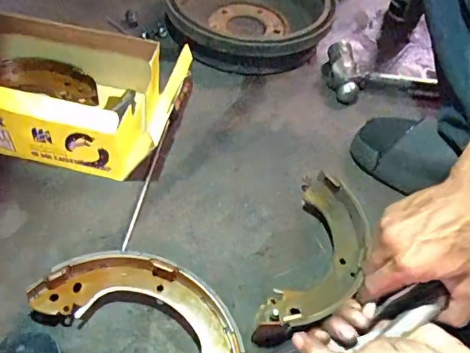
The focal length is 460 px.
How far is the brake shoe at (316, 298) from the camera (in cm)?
53.2
